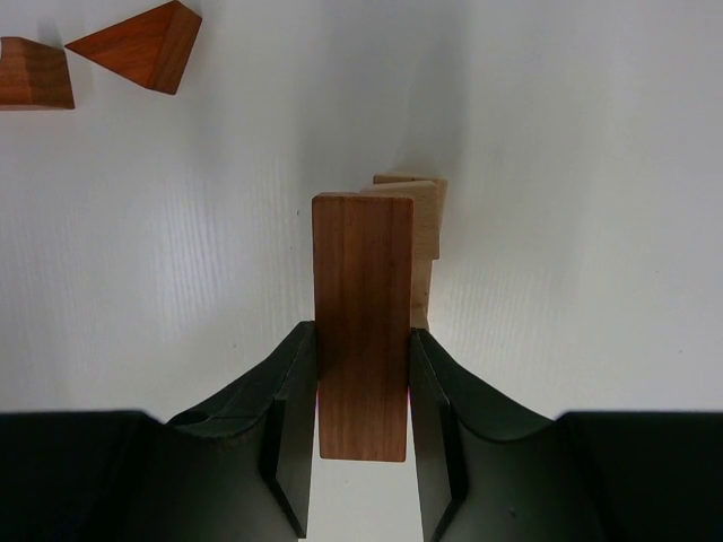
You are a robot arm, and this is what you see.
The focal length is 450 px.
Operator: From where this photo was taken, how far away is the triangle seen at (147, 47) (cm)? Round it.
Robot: About 20 cm from the camera.
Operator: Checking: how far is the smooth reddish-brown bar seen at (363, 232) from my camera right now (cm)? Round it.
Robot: Roughly 13 cm.
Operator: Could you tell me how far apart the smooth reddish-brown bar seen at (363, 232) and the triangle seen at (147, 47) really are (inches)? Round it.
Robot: Straight line: 6 in.
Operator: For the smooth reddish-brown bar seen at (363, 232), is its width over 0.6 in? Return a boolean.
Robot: true
